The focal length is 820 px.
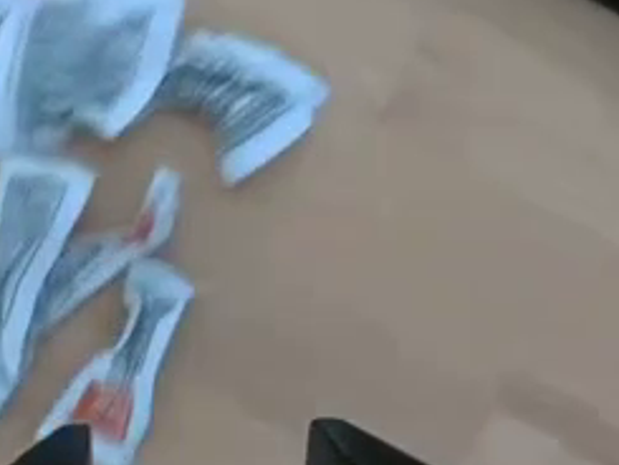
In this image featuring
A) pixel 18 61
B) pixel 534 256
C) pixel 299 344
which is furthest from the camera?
pixel 534 256

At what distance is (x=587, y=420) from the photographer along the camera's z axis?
25.9 centimetres

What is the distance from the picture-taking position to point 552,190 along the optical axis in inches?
10.44

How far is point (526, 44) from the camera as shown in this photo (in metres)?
0.268

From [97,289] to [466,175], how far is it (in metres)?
0.113

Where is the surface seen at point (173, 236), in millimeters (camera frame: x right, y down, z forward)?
(-39, 1, 236)

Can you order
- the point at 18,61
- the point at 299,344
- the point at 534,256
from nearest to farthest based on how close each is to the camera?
the point at 18,61 < the point at 299,344 < the point at 534,256

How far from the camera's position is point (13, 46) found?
0.726ft

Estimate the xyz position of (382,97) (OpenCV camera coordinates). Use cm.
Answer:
(1.9, -3.9, 25.6)

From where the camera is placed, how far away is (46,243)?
0.718 ft

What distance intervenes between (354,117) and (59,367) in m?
0.112

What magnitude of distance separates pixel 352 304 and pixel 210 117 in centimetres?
6.7

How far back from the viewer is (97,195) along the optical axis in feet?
0.756

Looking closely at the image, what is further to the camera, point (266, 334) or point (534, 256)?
point (534, 256)

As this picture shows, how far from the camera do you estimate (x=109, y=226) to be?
230 mm

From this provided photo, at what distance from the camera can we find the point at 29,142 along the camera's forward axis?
223 mm

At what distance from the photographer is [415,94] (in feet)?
0.847

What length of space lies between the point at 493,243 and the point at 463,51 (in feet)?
0.187

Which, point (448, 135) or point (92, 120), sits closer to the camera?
point (92, 120)

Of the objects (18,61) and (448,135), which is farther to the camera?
(448,135)

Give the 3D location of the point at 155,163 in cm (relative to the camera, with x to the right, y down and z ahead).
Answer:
(-4.4, -2.0, 23.6)

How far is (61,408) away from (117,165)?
0.233ft

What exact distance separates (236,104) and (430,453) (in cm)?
11.4
